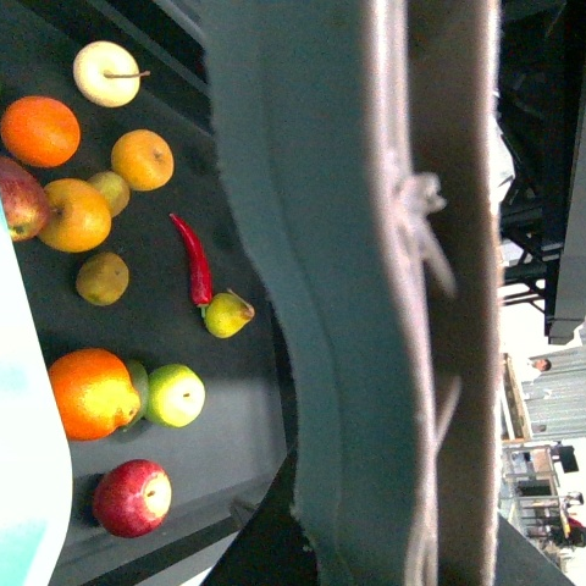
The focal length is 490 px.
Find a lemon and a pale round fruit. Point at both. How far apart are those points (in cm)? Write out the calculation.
Lemon: at (103, 277), depth: about 55.7 cm
Pale round fruit: at (116, 189), depth: about 60.1 cm
Offset in the image plane: about 11.1 cm
Depth offset = 60.1 - 55.7 = 4.4 cm
Distance = sqrt(offset in the image plane^2 + depth offset^2) = sqrt(11.1^2 + 4.4^2) = 11.9 cm
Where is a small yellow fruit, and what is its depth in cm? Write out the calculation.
Pixel: (227, 314)
Opposite edges: (209, 331), (241, 299)
Span in pixels = sqrt((241 - 209)^2 + (331 - 299)^2) = 45 px
Actual span: about 7.1 cm
Distance = focal length * actual span / span in pixels = 490 * 7.1 / 45 = 77.3 cm
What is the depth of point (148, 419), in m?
0.605
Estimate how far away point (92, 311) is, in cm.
57.6
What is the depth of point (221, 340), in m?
0.798
